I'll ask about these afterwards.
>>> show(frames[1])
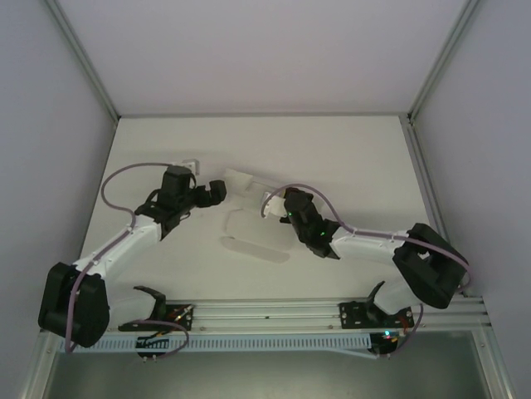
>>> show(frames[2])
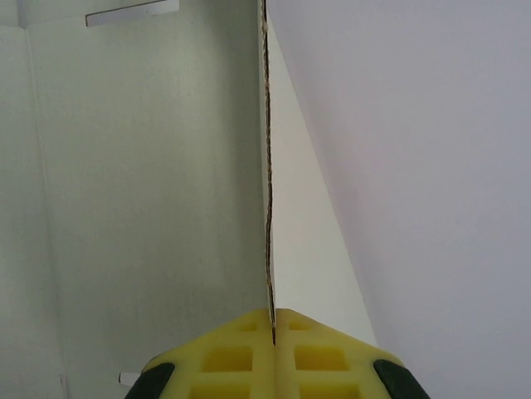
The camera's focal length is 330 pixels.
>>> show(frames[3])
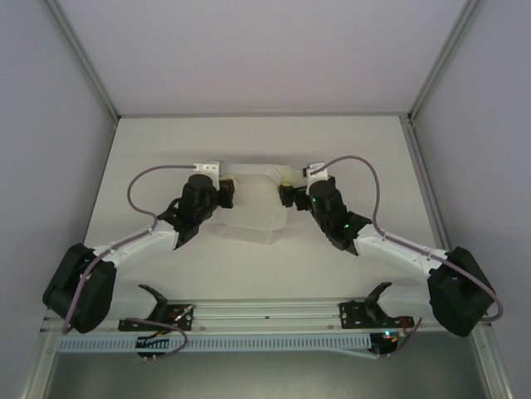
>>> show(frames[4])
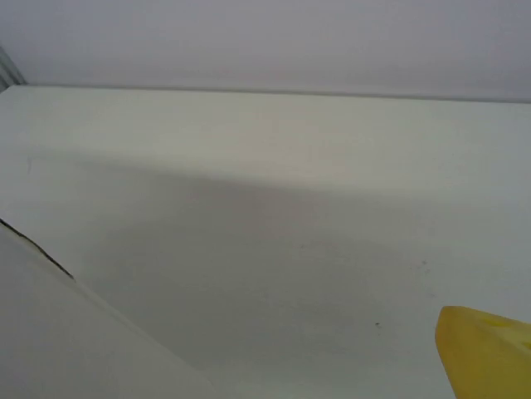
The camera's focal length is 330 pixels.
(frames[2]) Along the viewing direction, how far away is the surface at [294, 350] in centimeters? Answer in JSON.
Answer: {"value_cm": 7.0}
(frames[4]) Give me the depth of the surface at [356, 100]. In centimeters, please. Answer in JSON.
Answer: {"value_cm": 45.7}
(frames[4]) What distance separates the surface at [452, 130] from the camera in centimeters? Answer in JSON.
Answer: {"value_cm": 39.2}
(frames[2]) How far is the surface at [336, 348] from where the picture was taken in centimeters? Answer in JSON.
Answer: {"value_cm": 7.1}
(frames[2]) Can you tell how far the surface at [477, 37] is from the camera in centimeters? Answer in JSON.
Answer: {"value_cm": 38.2}
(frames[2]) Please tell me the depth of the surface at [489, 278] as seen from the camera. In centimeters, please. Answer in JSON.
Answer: {"value_cm": 45.9}
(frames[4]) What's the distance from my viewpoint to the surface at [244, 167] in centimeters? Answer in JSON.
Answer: {"value_cm": 39.5}
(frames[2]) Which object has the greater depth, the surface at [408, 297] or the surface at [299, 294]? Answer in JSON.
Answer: {"value": "surface at [408, 297]"}
